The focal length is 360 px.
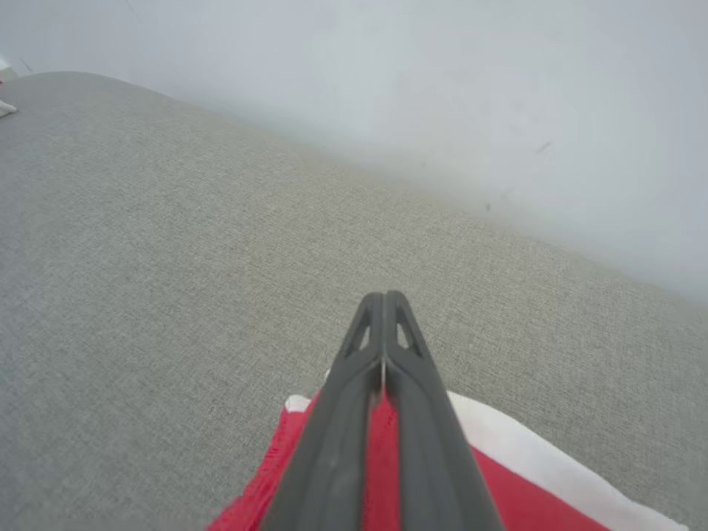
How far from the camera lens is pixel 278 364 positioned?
0.196m

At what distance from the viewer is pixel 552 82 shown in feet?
1.075

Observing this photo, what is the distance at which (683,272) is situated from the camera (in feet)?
1.154

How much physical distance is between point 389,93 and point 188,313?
333 millimetres

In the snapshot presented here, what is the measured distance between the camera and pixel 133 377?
7.59 inches

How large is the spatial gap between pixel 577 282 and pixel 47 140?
1.498 feet

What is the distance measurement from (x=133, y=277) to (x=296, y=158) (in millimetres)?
172

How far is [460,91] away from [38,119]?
0.412 metres

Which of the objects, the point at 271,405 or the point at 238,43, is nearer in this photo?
the point at 271,405

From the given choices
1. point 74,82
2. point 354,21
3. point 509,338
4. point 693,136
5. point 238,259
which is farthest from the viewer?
point 74,82

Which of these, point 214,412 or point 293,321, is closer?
point 214,412

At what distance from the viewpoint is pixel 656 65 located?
27.6 cm

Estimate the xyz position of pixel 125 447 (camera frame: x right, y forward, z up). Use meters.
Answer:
(-0.104, 0.170, -0.084)

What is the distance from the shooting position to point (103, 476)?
0.534 ft

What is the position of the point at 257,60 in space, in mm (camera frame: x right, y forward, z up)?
(-121, 494, 261)

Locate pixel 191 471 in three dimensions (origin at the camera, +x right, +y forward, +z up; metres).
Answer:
(-0.072, 0.162, -0.092)

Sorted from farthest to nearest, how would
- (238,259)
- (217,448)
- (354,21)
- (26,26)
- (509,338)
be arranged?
(26,26) → (354,21) → (238,259) → (509,338) → (217,448)

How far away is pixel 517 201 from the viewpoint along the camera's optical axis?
0.415m

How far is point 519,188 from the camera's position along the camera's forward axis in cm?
40.3

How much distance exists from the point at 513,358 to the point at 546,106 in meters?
0.272

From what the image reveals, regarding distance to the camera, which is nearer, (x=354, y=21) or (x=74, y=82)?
(x=354, y=21)

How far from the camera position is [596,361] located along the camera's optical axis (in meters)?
0.196

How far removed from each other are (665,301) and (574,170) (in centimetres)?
17.8
